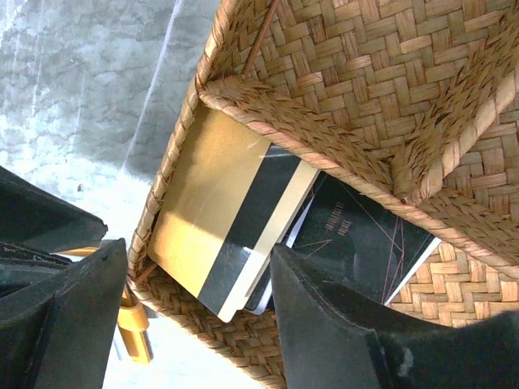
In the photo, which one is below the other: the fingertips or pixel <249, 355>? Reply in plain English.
In the photo, pixel <249, 355> is below the fingertips.
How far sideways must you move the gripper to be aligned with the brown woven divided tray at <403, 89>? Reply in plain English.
From here, 8.7 cm right.
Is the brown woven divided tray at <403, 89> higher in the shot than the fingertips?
Yes.
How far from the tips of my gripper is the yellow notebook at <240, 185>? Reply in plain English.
Around 3.1 cm to the yellow notebook at <240, 185>.
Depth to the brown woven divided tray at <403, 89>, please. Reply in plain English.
Roughly 15.4 cm.
